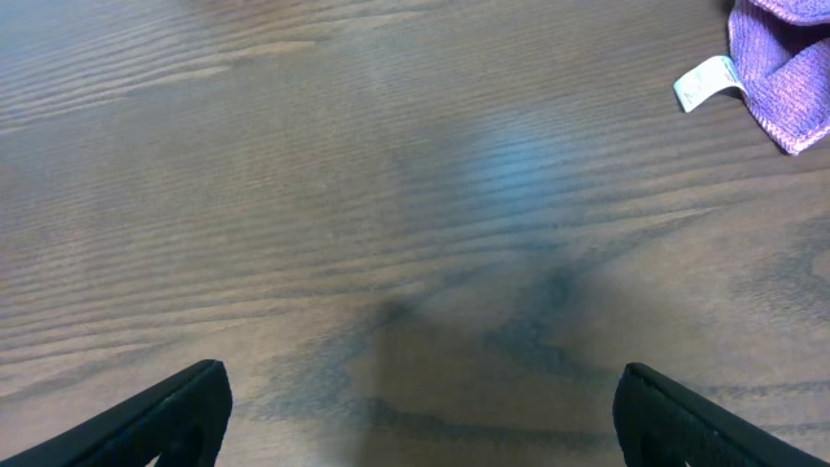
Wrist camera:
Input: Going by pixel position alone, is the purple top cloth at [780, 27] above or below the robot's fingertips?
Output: above
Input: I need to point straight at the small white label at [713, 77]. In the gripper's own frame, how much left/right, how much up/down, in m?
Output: right 0.150 m; up 0.051 m
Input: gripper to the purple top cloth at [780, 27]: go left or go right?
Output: right
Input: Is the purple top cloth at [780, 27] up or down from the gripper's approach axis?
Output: up
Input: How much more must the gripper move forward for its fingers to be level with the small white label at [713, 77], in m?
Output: 0.154 m
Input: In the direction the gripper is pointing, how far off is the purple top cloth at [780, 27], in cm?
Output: 16.9 cm
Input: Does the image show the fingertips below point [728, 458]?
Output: no
